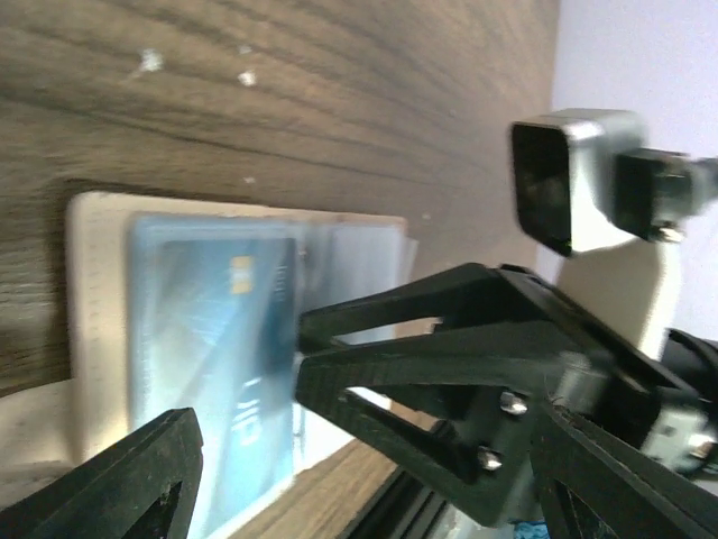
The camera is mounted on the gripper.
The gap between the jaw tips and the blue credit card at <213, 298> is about 6 cm.
